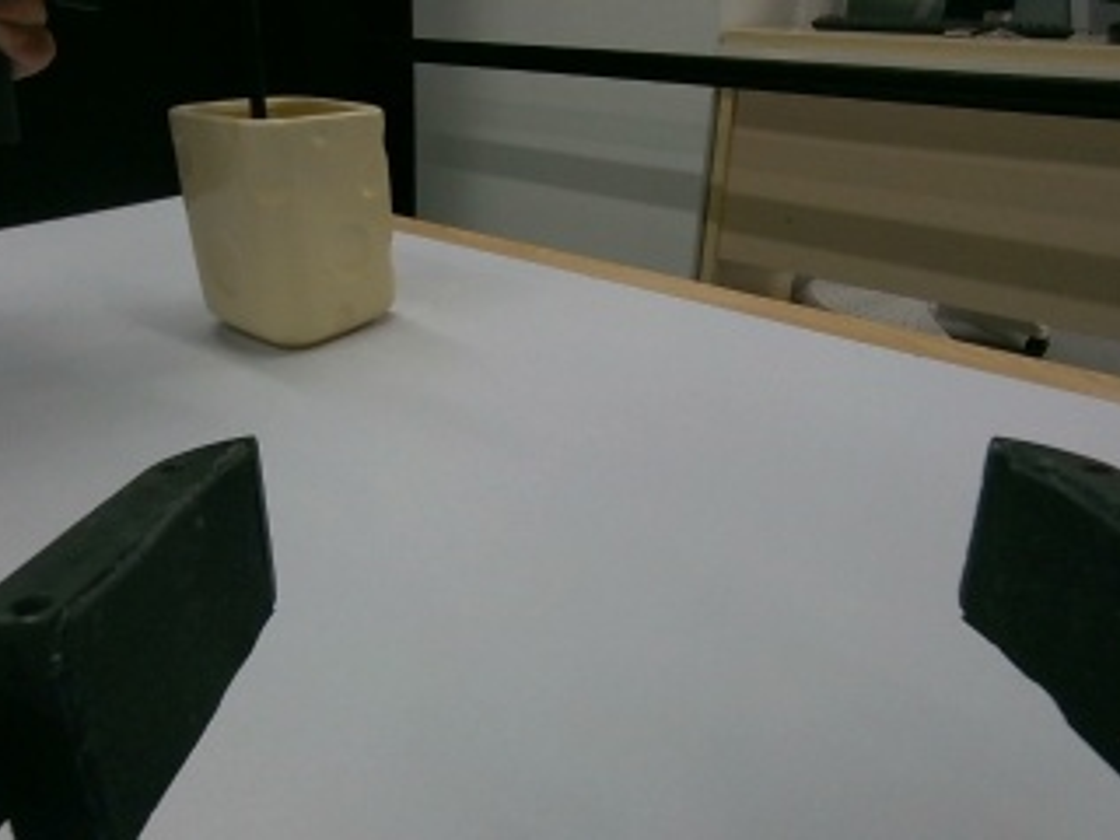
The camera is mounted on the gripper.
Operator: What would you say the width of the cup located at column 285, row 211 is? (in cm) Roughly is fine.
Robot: 10 centimetres or so.
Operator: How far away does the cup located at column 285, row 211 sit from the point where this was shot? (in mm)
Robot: About 345 millimetres from the camera.
